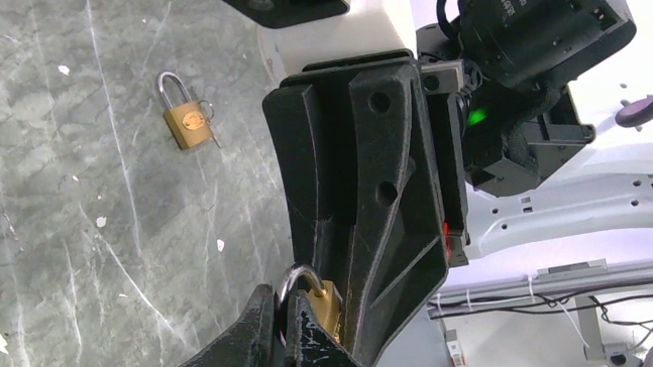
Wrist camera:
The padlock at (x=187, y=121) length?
around 62 millimeters
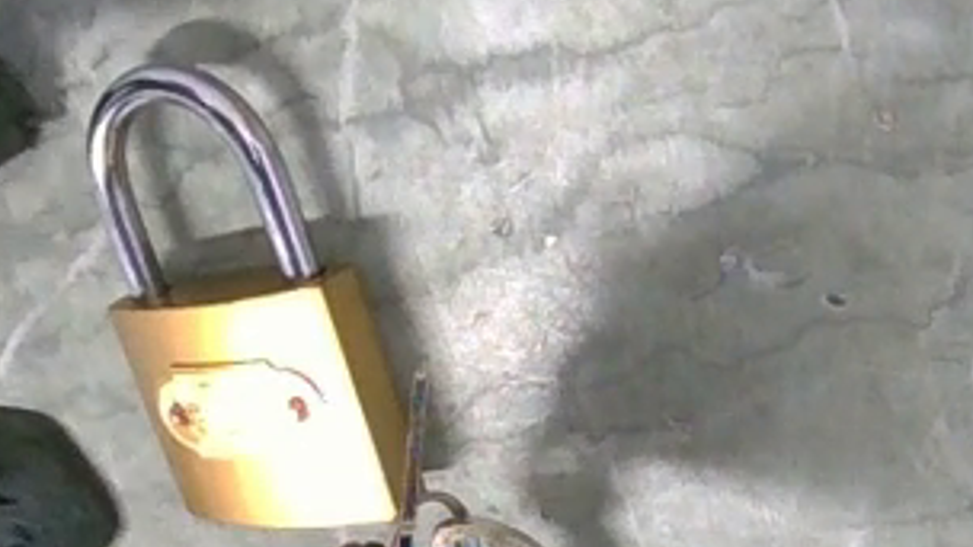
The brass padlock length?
around 59 millimeters
